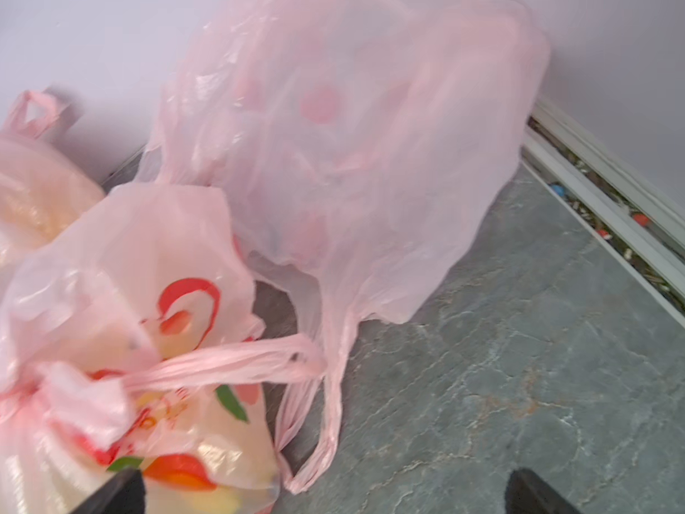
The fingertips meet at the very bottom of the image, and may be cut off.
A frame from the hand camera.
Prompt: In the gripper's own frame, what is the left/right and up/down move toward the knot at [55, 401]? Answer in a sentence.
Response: To line the gripper up with the knot at [55, 401] in its own frame, it should move 12.8 centimetres left and 4.0 centimetres down.

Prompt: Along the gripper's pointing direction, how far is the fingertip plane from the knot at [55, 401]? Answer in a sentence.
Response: The approach-axis offset between the TCP and the knot at [55, 401] is 7.2 centimetres.

